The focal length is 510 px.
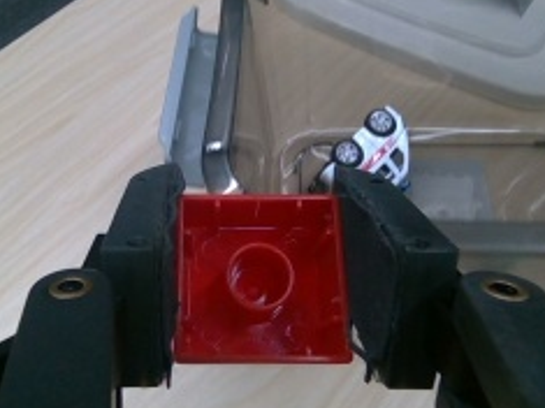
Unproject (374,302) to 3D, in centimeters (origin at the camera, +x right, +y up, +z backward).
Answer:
(1.6, -1.6, -8.4)

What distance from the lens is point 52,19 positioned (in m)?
0.42

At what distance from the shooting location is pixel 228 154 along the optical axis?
7.13 inches

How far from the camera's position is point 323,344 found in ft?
0.30

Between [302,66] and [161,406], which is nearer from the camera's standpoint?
[161,406]

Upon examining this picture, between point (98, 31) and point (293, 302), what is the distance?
0.39m

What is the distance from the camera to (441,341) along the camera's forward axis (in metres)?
0.08

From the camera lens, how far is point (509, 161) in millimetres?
327

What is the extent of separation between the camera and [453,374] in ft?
0.25

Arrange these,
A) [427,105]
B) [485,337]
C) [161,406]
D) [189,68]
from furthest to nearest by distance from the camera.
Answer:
[427,105] → [161,406] → [189,68] → [485,337]

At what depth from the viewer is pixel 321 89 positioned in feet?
1.04

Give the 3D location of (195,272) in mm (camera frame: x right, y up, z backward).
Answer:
(-15, -13, -96)

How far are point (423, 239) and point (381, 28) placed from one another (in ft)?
0.76

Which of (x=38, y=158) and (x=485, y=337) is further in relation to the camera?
(x=38, y=158)

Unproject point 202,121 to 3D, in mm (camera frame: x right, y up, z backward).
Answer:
(-28, 33, -199)

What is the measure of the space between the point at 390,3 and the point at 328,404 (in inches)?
8.20

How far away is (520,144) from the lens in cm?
33.2

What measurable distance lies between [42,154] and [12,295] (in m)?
0.11

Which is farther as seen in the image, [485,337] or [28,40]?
[28,40]

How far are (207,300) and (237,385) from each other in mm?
187

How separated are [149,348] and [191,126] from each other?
13.2 centimetres

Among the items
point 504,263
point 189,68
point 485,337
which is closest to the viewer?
point 485,337

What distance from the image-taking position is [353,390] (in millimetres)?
262
